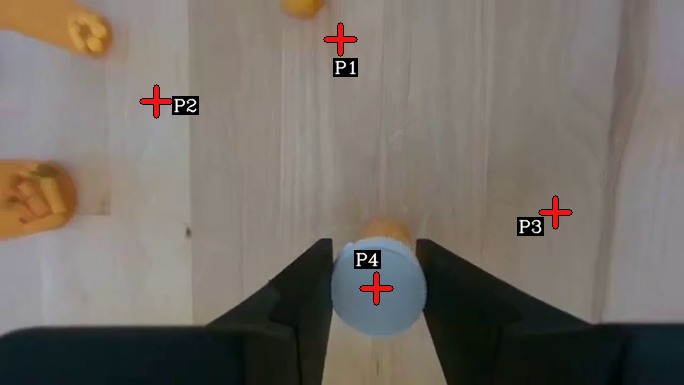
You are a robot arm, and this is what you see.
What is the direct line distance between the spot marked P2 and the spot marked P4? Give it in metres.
0.147
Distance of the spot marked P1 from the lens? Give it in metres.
0.153
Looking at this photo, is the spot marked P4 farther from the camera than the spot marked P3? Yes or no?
no
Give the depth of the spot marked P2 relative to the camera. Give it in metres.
0.171
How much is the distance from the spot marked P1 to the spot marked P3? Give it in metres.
0.119
